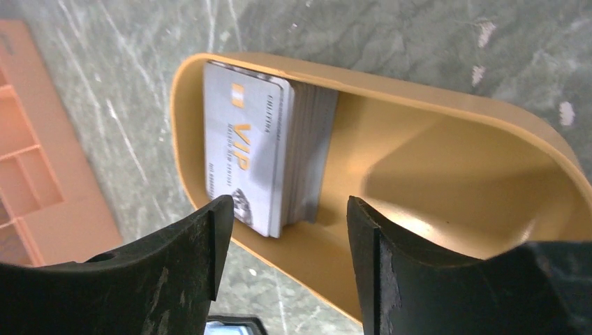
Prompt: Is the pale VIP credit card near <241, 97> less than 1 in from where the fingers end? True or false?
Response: False

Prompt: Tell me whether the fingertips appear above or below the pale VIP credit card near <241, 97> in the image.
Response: Below

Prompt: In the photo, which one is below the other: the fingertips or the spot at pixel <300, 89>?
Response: The fingertips

